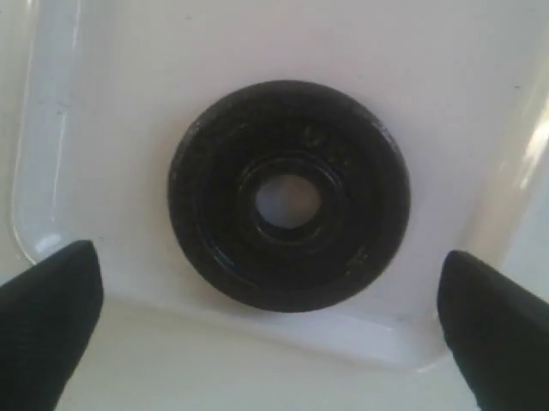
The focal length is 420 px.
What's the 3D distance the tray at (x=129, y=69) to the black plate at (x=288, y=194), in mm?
80

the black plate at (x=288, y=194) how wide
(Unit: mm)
94

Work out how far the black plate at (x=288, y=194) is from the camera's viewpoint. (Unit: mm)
176

